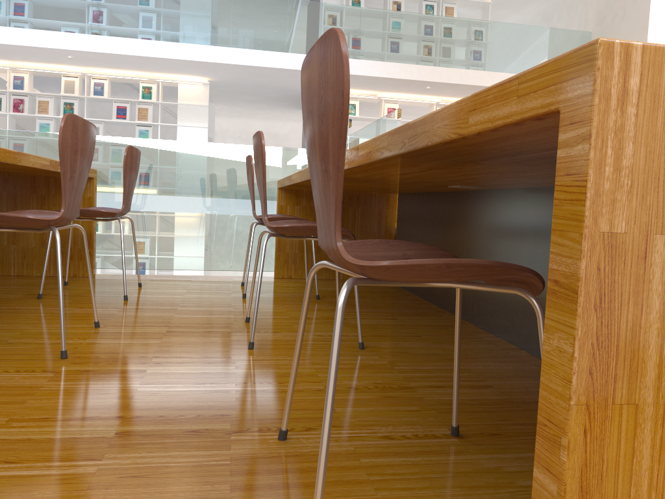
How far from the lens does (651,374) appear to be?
48 centimetres

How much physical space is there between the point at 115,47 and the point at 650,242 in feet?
27.1

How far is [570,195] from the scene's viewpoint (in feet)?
1.58

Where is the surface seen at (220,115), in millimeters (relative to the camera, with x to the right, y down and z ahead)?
(-2490, -2967, 12802)

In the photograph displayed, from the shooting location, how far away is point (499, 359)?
6.04ft

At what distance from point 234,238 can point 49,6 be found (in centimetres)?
594

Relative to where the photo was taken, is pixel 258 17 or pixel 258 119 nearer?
pixel 258 17

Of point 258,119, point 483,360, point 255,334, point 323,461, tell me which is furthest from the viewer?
point 258,119

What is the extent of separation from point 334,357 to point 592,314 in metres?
0.37

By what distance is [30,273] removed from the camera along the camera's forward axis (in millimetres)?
3180

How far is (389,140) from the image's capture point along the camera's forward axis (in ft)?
3.41

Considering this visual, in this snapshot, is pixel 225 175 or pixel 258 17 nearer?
pixel 225 175

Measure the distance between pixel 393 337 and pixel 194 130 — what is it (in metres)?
7.67

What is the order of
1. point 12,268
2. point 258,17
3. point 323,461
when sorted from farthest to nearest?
point 258,17, point 12,268, point 323,461

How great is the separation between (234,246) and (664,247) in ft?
10.5

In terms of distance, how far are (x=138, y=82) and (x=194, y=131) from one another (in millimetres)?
1163

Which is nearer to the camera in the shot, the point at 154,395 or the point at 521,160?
the point at 521,160

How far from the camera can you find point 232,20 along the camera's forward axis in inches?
313

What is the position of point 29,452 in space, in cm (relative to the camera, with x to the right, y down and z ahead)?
(-54, 36, 103)

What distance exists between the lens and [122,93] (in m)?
10.8

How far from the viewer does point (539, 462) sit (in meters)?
0.51

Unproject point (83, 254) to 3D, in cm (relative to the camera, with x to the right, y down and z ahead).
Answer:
(-139, 3, 322)

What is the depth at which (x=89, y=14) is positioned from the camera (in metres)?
7.63
